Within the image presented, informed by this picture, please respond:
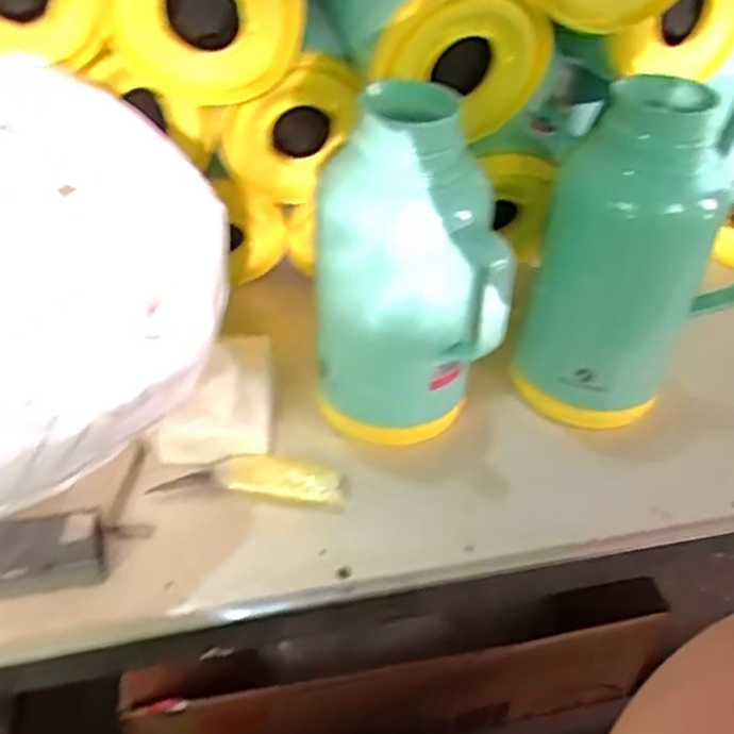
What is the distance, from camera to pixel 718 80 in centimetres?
64.7

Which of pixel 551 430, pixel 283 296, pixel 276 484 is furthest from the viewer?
pixel 283 296

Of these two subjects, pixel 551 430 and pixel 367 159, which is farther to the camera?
pixel 551 430

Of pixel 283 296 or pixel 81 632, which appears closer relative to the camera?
pixel 81 632

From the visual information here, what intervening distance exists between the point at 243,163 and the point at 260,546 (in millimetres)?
321

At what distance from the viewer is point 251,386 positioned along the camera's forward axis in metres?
0.64

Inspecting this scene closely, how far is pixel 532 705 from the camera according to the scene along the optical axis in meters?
0.93

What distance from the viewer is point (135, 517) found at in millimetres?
580

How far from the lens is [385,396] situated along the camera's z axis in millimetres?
611

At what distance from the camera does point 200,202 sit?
53.7 centimetres

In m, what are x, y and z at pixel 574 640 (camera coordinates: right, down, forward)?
(0.218, 0.287, 0.804)

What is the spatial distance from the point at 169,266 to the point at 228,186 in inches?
7.18

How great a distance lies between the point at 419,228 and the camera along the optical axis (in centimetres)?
50.6

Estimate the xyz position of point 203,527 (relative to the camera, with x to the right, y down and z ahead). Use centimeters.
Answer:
(-12.3, 12.1, 57.9)

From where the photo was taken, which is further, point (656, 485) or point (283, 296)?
point (283, 296)

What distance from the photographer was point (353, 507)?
23.12 inches

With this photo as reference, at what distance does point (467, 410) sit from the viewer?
0.68m

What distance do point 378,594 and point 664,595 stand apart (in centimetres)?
38.8

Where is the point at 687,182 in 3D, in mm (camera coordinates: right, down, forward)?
(222, -128, 532)

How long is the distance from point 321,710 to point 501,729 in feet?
0.87

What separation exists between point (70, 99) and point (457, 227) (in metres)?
0.29

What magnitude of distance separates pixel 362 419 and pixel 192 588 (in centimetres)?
18.6

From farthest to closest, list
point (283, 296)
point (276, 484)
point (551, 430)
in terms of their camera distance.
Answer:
point (283, 296) → point (551, 430) → point (276, 484)
